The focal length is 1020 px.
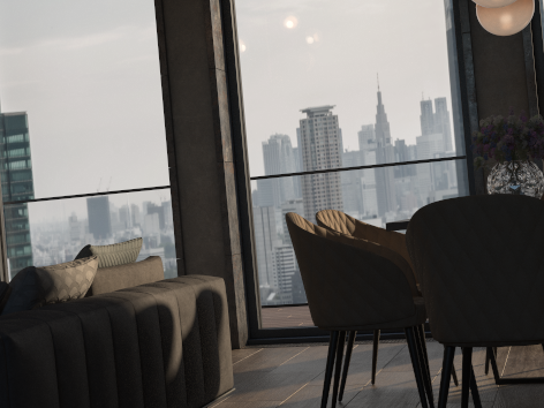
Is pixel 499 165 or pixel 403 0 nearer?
pixel 499 165

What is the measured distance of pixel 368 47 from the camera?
657cm

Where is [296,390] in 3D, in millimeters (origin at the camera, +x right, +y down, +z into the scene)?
(114, 878, 4821)

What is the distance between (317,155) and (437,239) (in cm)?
360

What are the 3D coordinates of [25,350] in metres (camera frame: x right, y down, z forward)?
(-0.67, 0.40, 2.74)

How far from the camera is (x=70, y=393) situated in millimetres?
2963

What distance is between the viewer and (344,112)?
261 inches

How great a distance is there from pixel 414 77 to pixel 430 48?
20 centimetres

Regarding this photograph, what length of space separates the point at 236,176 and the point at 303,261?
2.98 metres

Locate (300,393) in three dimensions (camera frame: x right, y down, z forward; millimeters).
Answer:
(128, 875, 4723)

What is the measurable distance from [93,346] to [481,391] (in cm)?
199

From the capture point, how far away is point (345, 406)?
4.35m

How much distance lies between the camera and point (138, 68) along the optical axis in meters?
6.99

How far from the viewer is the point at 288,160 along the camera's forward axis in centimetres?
672

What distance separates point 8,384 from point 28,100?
4.82 m

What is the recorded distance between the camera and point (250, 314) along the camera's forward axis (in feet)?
22.2

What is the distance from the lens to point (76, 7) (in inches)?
280

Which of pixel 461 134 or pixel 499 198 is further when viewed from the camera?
pixel 461 134

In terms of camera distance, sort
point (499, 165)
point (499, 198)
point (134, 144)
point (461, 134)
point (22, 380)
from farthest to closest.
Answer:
1. point (134, 144)
2. point (461, 134)
3. point (499, 165)
4. point (499, 198)
5. point (22, 380)

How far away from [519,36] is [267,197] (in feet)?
6.08

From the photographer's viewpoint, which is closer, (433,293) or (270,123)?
(433,293)

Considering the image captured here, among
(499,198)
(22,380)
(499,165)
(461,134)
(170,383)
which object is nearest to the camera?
(22,380)

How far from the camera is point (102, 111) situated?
7.06m
